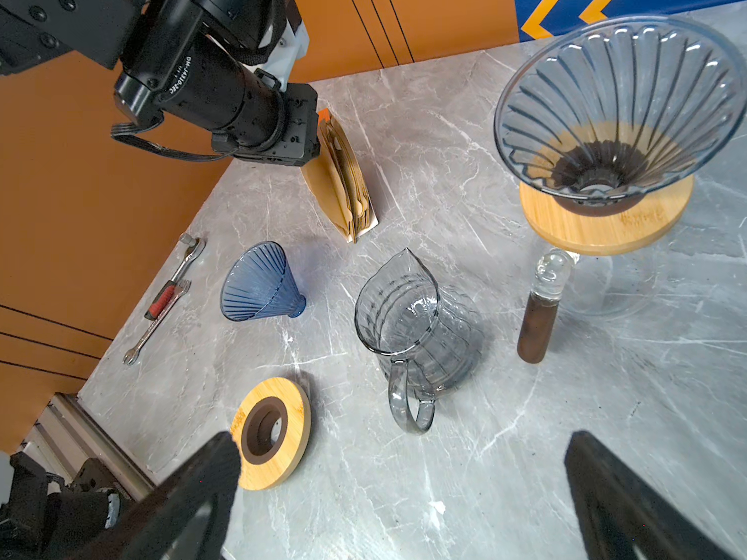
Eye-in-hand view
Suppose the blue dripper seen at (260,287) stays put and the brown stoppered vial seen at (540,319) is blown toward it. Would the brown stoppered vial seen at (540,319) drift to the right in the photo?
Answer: no
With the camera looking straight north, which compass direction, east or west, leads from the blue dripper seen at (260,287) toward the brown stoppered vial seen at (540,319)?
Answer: east
